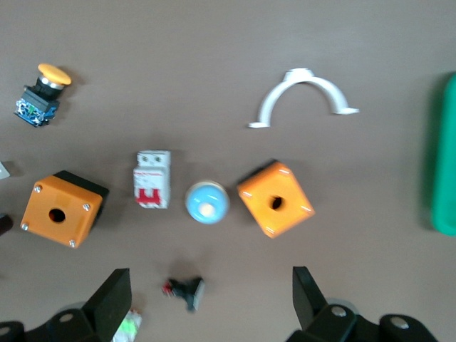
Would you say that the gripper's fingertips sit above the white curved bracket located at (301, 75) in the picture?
no
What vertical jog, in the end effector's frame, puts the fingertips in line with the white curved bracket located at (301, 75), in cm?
up 16.8
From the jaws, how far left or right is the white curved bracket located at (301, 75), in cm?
right 11.3
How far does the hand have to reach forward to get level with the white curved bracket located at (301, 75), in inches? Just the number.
9.4
